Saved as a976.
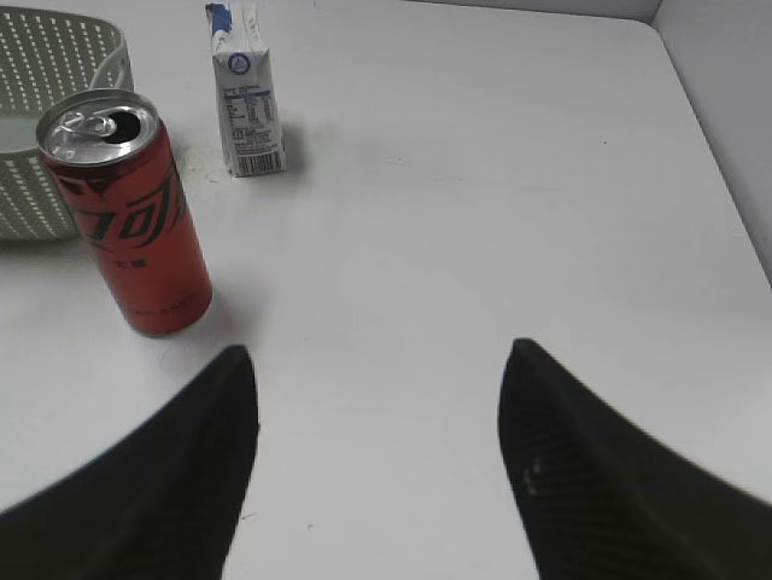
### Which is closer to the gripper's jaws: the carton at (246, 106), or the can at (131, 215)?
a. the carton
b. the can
b. the can

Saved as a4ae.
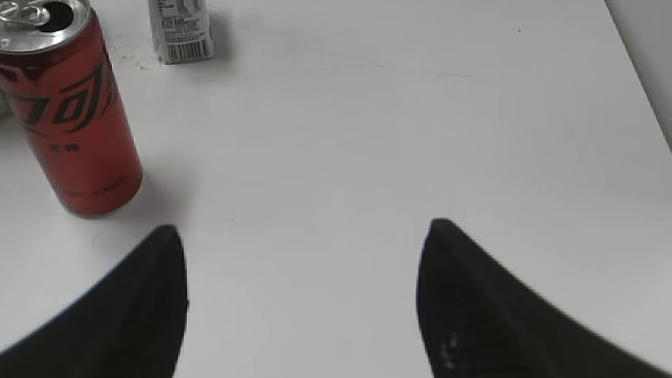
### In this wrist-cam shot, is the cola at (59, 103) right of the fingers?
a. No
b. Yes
a. No

